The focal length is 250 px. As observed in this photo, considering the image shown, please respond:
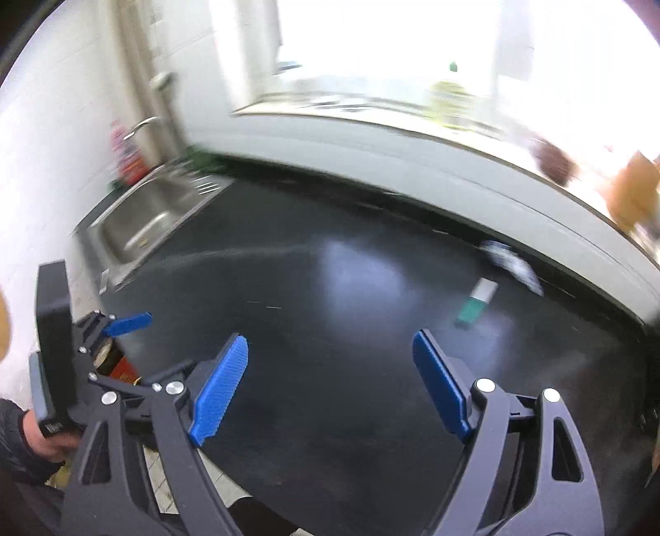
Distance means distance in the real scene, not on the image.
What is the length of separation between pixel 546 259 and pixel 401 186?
305 mm

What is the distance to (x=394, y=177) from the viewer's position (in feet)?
1.399

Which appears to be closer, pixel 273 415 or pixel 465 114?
pixel 273 415

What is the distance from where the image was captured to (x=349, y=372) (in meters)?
0.297

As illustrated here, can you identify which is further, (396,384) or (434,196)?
(434,196)

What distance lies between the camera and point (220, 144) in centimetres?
60.3

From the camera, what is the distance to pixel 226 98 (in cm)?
47.3

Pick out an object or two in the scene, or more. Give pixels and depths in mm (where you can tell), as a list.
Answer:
- steel sink [144, 219]: 740 mm
- crumpled white-and-blue wrapper [512, 264]: 351 mm
- faucet [140, 124]
- black counter [330, 289]: 375 mm
- red bottle [128, 161]: 645 mm
- small green-and-white packet [477, 305]: 340 mm

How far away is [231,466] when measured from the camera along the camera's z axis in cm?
21.9

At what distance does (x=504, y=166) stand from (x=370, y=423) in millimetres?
402

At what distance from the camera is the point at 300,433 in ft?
0.822

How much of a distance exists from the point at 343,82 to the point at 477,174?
0.309 meters

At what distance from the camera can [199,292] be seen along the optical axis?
1.249ft

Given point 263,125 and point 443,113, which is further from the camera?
point 263,125

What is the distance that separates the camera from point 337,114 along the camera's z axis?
1.304ft

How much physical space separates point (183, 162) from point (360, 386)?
743 mm

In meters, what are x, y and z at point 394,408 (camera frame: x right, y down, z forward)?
(0.074, 0.165, 0.264)

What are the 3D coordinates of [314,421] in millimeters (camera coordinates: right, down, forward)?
(-22, 178, 260)
